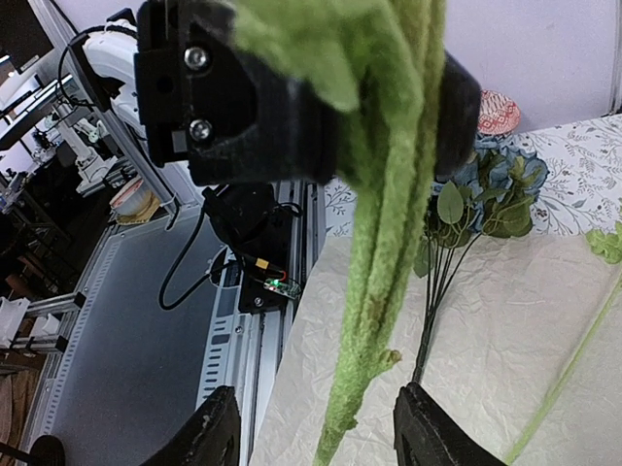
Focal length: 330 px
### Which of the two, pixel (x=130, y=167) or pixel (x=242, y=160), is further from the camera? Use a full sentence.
In this photo, of pixel (x=130, y=167) and pixel (x=242, y=160), the more distant one is pixel (x=130, y=167).

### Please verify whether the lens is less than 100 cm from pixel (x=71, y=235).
No

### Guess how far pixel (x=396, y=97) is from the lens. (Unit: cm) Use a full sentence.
Pixel (x=396, y=97) sits 4.0 cm from the camera.

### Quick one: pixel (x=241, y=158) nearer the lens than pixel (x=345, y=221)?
Yes

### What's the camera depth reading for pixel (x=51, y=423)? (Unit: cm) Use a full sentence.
From the lens, pixel (x=51, y=423) is about 39.0 cm away.

